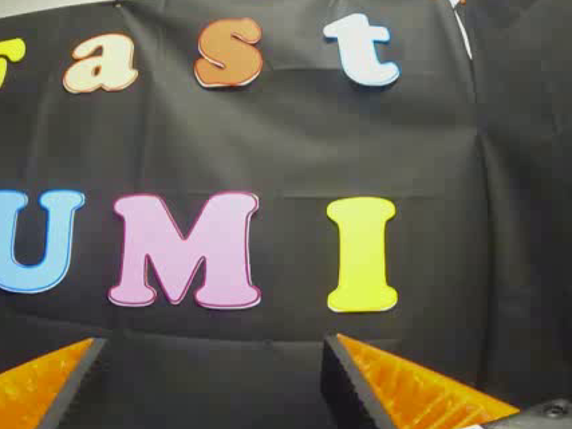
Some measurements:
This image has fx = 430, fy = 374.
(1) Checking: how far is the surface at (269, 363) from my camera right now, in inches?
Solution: about 37.4 in
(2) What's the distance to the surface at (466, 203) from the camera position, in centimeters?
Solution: about 101.9 cm
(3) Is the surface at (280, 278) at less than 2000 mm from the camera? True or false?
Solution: true
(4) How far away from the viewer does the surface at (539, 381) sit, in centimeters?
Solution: about 79.0 cm
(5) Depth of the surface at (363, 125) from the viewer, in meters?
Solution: about 1.066 m
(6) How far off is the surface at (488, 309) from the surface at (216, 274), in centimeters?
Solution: about 68.2 cm
